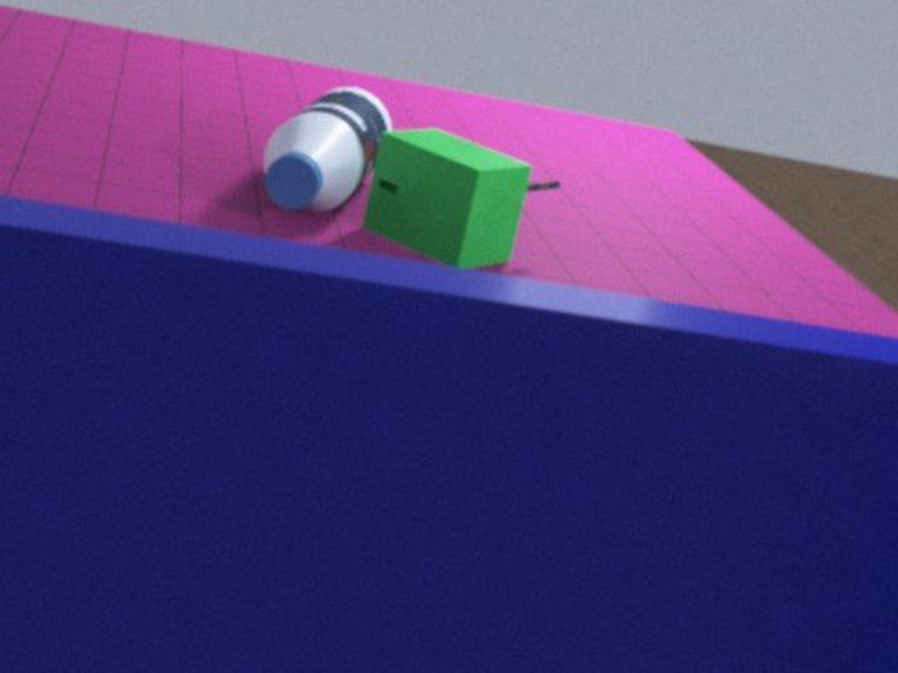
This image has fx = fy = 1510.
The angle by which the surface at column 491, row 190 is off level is 90°.
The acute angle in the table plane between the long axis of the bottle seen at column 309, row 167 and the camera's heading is 3°.
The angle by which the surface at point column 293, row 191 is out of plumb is 0°.
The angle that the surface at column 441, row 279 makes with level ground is 0°.
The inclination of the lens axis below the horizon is 19°.
